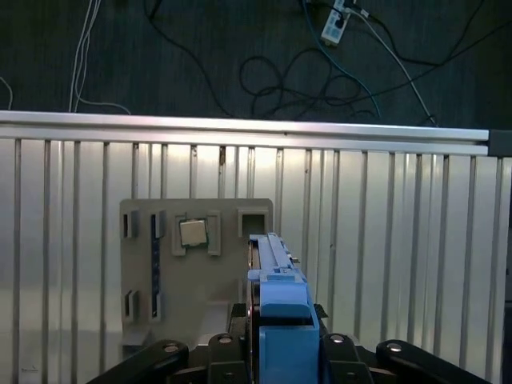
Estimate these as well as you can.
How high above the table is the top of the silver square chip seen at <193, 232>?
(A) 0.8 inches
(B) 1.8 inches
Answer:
A
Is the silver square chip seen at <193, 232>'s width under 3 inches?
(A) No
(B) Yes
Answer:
B
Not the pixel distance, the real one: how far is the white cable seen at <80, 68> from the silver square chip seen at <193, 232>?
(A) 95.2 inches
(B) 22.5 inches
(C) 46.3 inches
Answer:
C
